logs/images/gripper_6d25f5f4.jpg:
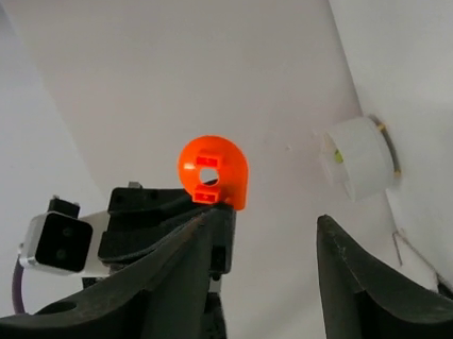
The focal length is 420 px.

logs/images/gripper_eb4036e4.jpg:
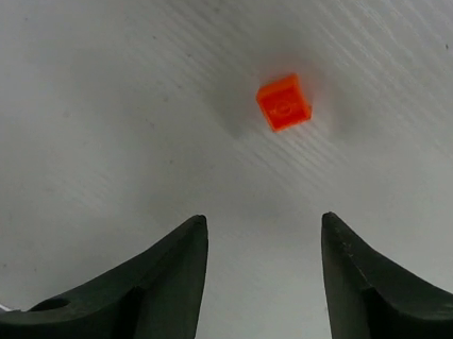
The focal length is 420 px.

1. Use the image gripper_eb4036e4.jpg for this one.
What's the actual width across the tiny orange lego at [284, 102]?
17 millimetres
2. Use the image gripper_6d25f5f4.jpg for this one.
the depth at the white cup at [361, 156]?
722 millimetres
